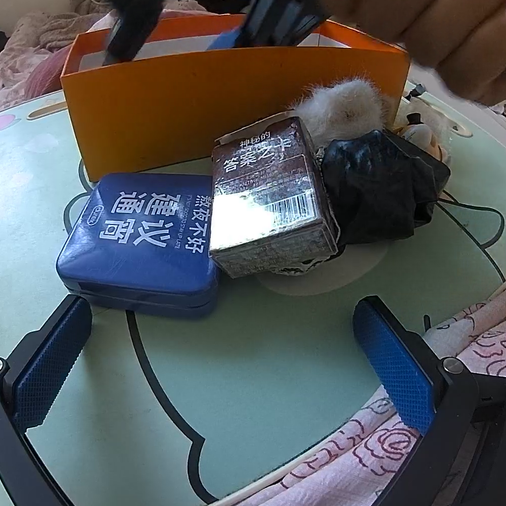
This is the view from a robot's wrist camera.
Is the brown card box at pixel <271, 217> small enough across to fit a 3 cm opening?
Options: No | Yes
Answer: No
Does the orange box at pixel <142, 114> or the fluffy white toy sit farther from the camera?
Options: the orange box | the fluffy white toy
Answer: the orange box
